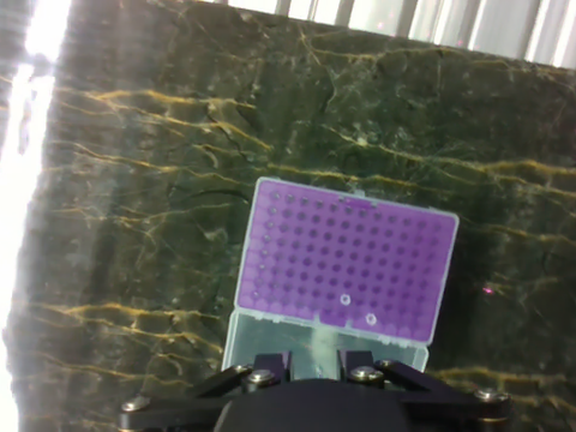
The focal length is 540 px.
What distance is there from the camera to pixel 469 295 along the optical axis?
0.367 meters

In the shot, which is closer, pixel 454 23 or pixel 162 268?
pixel 454 23

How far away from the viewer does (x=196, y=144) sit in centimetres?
36.8

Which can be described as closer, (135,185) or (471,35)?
(471,35)

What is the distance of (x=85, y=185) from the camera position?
1.232ft

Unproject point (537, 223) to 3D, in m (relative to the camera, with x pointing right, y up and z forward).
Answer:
(0.168, -0.005, 0.359)

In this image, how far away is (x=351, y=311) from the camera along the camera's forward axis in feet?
1.075

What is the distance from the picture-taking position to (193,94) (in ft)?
1.195

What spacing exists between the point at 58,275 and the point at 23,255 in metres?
0.027

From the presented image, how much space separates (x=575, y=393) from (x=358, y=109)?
249mm

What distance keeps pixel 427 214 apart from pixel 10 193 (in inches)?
10.89

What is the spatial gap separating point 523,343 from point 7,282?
357mm

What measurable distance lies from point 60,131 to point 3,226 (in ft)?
0.250

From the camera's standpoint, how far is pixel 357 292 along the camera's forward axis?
1.070ft

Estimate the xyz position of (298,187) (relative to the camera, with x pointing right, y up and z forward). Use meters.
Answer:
(0.006, 0.017, 0.321)

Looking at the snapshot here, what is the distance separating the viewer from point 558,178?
354mm

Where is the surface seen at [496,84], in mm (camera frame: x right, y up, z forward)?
(137, 87, 350)

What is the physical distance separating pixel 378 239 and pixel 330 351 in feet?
0.320

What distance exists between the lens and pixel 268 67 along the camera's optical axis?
1.177ft

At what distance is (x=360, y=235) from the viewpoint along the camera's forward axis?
1.057 feet
